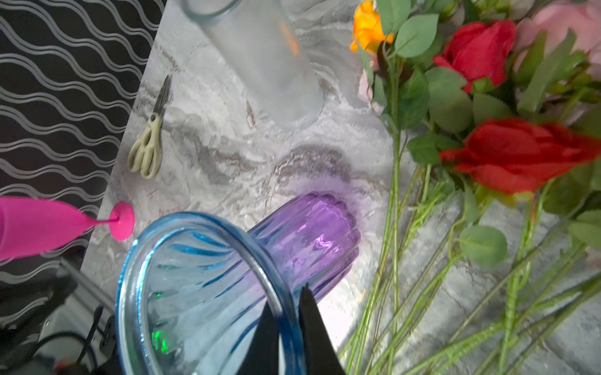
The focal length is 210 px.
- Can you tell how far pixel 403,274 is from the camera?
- about 267 millimetres
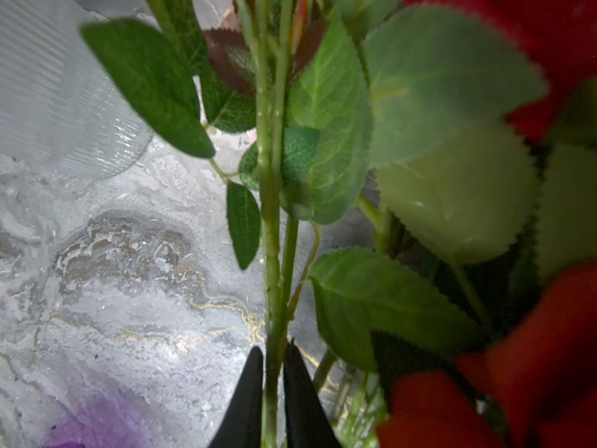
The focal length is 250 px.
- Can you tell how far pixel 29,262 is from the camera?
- about 162 millimetres
